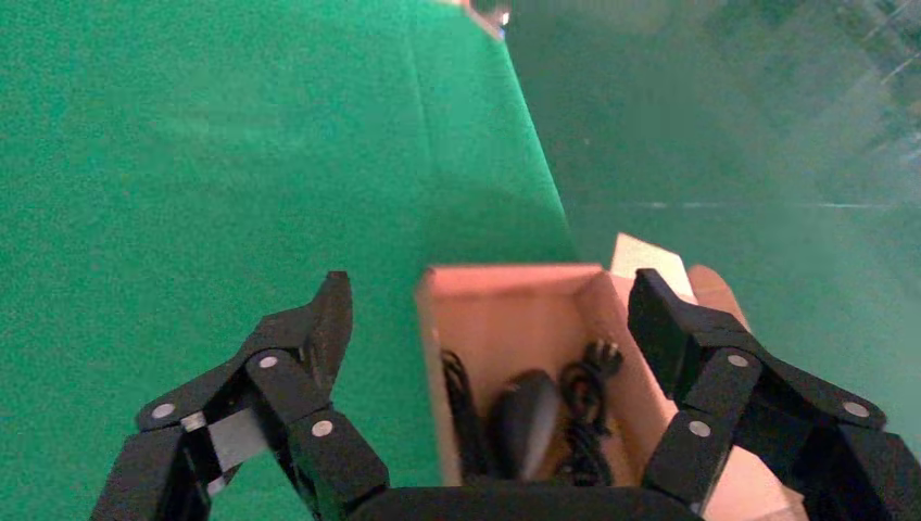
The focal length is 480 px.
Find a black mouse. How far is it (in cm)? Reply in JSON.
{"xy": [526, 407], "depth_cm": 37.9}
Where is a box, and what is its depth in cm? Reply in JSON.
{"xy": [516, 317], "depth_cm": 43.8}
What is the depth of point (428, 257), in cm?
45.1
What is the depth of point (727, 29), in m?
2.58
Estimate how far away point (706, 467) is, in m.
0.07
